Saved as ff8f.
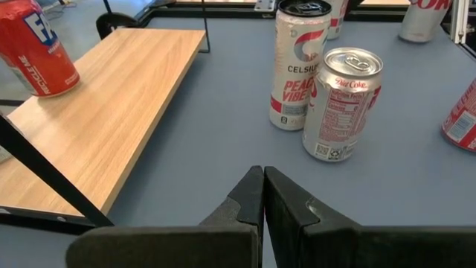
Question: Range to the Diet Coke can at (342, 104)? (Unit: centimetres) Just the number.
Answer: 23.0

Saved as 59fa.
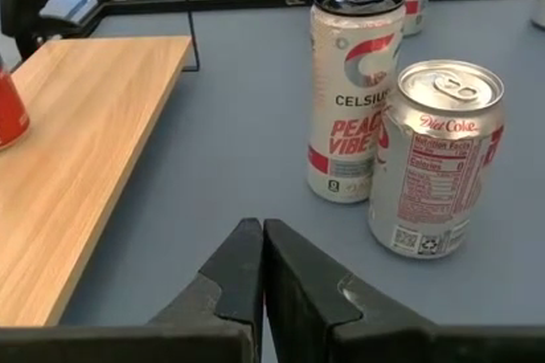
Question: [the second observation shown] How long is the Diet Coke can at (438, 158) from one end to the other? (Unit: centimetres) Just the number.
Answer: 13.2

